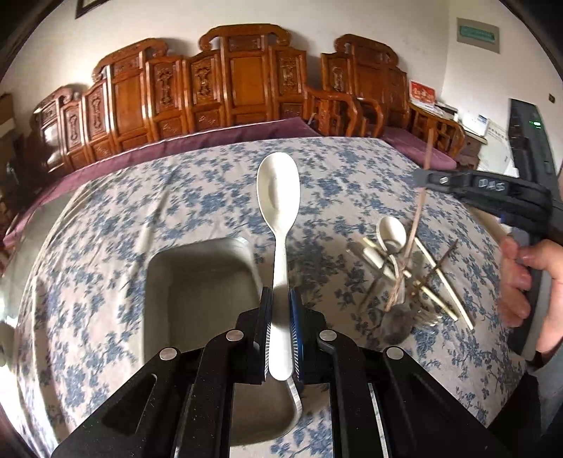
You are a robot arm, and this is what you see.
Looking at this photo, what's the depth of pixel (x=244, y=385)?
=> 17.8 cm from the camera.
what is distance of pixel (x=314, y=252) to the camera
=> Depth: 30.2 cm.
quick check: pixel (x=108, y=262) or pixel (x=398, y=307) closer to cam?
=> Going with pixel (x=398, y=307).
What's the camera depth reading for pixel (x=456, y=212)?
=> I'd estimate 38.7 cm.
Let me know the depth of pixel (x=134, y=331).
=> I'd say 20.5 cm.
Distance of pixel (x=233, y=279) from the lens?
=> Its depth is about 26.4 cm.
